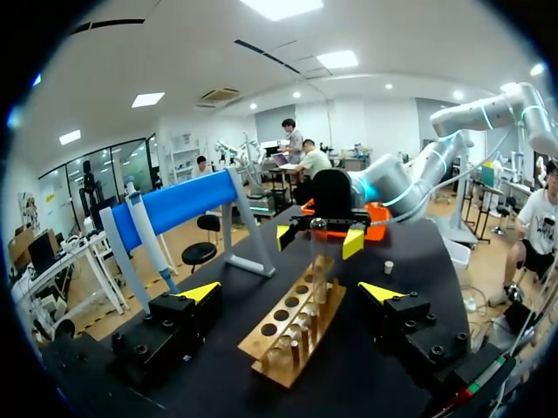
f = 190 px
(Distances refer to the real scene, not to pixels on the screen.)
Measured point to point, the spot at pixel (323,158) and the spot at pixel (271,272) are 223 cm apart.
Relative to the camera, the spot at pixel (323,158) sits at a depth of 240 cm.
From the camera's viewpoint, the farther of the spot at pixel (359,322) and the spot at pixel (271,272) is the spot at pixel (271,272).
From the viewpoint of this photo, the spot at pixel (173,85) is 213 cm away.
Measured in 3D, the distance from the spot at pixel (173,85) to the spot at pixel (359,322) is 378 cm.
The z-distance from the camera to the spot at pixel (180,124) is 376 cm.
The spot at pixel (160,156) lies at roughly 372 cm from the camera.
